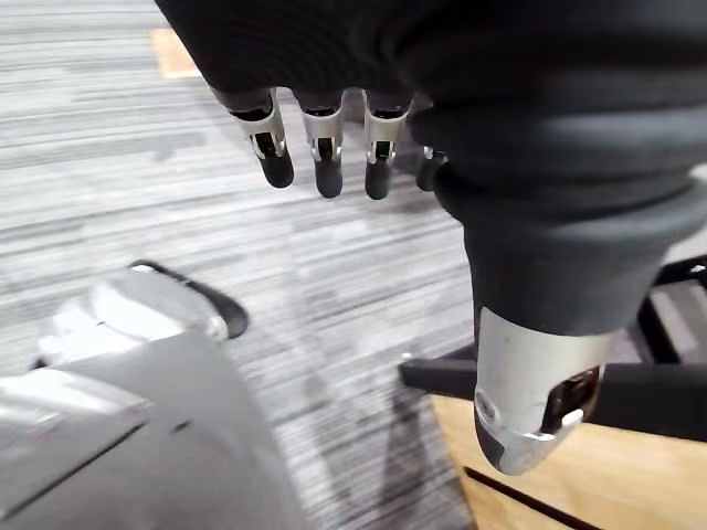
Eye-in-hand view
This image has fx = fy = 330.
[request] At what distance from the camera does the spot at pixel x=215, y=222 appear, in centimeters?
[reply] 59.8 centimeters
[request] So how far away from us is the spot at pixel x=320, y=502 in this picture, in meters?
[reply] 0.533 meters
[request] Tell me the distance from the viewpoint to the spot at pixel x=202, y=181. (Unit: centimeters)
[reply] 61.1 centimeters
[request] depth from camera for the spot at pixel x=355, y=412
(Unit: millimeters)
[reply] 579 millimeters
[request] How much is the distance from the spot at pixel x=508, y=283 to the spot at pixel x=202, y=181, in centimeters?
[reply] 65.2 centimeters
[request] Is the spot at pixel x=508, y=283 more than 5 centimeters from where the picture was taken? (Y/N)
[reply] Y
